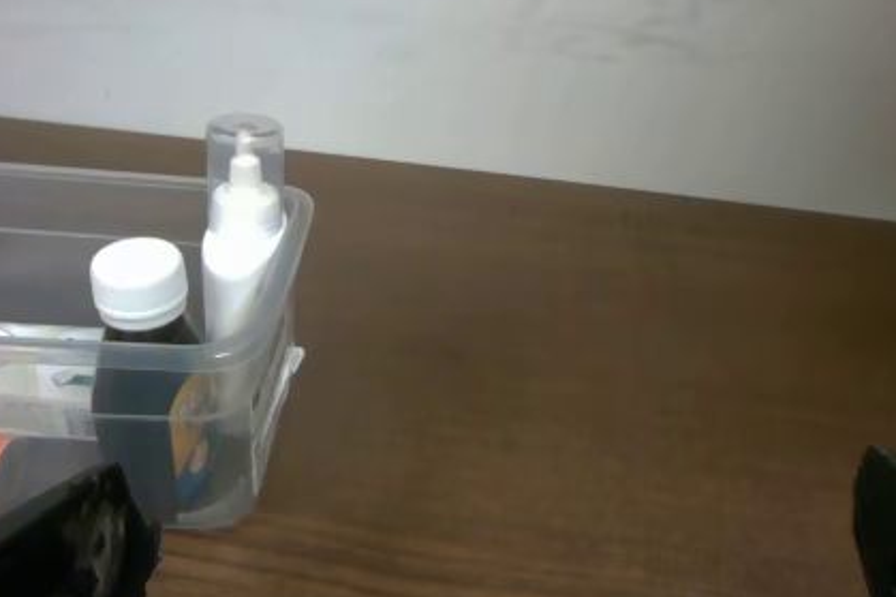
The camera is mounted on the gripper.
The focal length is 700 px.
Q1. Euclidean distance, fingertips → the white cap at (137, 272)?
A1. My estimate: 0.183 meters.

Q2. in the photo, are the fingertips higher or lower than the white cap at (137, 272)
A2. In the photo, the fingertips appear lower than the white cap at (137, 272).

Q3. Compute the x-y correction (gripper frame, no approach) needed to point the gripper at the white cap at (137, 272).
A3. Shift 0.114 meters to the left and 0.036 meters down.

